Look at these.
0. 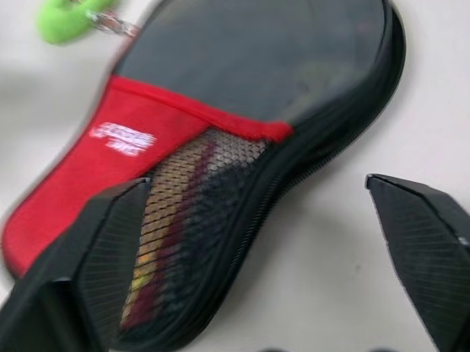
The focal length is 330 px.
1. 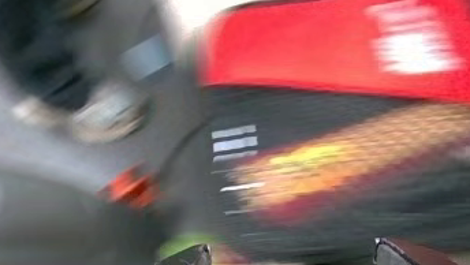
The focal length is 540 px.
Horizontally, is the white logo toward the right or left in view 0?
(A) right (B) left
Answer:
(B) left
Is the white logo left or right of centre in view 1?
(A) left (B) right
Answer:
(B) right
